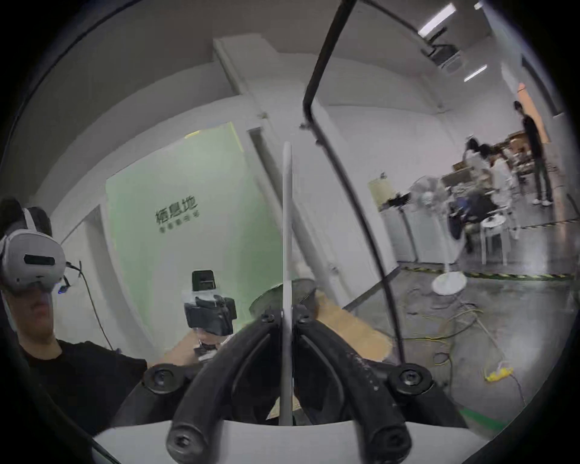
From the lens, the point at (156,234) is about 89 cm away.
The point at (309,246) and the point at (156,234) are 135 cm apart.
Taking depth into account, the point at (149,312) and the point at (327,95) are 438 cm apart.
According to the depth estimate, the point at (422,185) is 128 cm from the camera.
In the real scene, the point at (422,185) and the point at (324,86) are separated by 326 cm, point to point.
